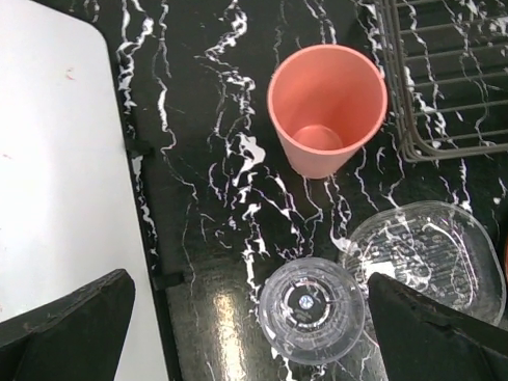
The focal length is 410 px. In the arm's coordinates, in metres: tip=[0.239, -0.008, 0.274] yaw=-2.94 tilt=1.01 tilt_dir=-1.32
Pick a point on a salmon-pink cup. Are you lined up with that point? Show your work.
Salmon-pink cup: at (328, 91)
Where the gripper would land, going straight down: (272, 281)
Gap right in the picture ≈ 0.050 m
Gap up in the picture ≈ 0.168 m
Picture right, in the arm's axes = (cos(yaw), sin(yaw)) = (cos(-2.94), sin(-2.94)) = (-0.980, -0.200)
Picture up, in the arm's axes = (-sin(yaw), cos(yaw)) = (0.200, -0.980)
Move = gap right × picture right + gap up × picture up = 0.050 × (-0.980, -0.200) + 0.168 × (0.200, -0.980) = (-0.015, -0.175) m
New position = tip + move = (0.239, -0.008) + (-0.015, -0.175) = (0.224, -0.183) m
Distance to move = √((-0.015)² + (-0.175)²) = 0.176 m
Lined up (within 0.02 m)? 0.176 ≥ 0.02, so no
